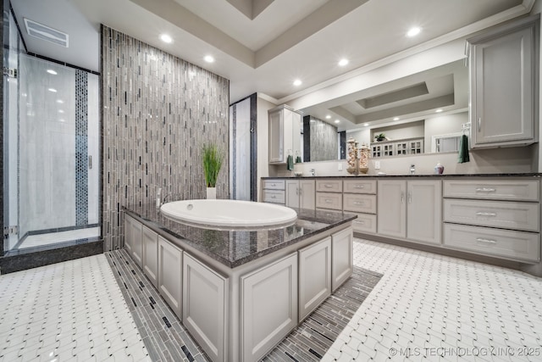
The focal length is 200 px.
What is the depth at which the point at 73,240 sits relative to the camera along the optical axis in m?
2.10

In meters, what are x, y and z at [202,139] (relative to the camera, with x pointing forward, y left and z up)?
(2.91, 1.00, 0.61)

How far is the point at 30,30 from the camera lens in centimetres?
222

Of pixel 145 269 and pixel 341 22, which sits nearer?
pixel 145 269

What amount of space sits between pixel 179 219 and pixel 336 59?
2.80m

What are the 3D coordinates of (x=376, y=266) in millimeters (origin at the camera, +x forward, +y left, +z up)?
(1795, -949, -770)

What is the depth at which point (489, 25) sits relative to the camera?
201 centimetres

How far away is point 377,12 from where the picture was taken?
1.94m

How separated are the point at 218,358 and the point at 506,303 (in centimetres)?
176

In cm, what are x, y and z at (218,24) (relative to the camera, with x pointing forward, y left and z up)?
(238, 62, 187)

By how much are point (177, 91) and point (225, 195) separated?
160cm

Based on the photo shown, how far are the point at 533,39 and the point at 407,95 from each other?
108 cm

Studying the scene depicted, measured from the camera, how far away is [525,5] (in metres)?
1.82

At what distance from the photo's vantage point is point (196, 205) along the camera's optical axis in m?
2.29

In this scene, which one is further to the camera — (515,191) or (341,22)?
(341,22)

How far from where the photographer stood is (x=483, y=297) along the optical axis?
51.9 inches

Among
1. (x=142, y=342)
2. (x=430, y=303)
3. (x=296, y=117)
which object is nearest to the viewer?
(x=142, y=342)

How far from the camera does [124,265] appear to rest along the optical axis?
178 centimetres

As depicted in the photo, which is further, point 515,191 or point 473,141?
point 473,141

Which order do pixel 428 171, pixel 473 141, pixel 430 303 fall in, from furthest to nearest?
pixel 428 171
pixel 473 141
pixel 430 303

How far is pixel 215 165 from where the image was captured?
2.68 m

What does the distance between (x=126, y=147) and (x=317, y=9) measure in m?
2.59

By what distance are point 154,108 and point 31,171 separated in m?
1.66
